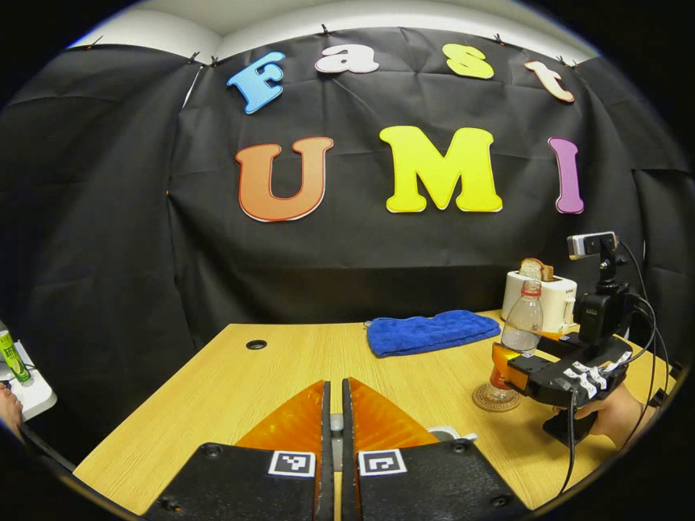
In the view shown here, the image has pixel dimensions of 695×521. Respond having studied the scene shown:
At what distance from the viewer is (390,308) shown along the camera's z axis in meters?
0.704

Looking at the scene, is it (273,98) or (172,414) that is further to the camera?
(273,98)

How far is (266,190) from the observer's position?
70.7 cm

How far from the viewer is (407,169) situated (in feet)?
2.198

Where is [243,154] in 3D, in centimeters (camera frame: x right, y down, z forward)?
(-32.7, -39.4, 71.5)

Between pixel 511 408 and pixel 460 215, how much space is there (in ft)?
1.853

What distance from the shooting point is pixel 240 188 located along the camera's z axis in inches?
27.99

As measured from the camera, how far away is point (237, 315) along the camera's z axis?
0.749 metres

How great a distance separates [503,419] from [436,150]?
74.4 cm

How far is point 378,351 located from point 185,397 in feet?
1.340

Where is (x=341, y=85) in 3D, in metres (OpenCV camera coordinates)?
(-0.010, -0.667, 0.674)

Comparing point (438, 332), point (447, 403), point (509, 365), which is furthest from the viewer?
point (438, 332)

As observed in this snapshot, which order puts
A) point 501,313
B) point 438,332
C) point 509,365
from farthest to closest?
point 501,313
point 438,332
point 509,365

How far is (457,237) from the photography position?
26.51 inches

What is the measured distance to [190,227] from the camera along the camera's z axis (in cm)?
72.0

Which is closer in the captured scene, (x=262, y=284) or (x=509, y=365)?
(x=509, y=365)

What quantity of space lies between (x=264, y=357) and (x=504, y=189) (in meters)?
0.828

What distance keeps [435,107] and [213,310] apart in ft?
3.378

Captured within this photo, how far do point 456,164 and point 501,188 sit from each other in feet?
0.525

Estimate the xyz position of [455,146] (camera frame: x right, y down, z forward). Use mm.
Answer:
(320, -388, 647)

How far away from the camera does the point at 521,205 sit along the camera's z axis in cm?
63.6

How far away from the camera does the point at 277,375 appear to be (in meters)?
0.439

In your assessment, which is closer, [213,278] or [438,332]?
[438,332]
